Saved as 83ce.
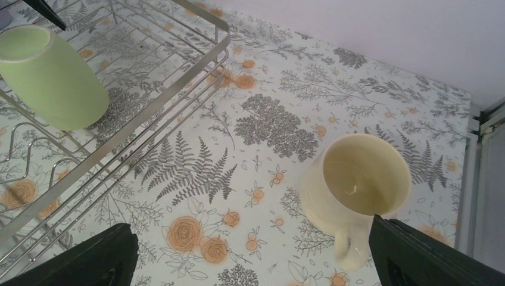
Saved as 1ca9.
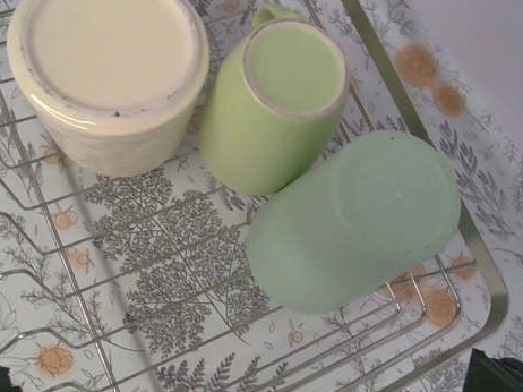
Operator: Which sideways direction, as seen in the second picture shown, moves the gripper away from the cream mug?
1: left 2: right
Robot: 2
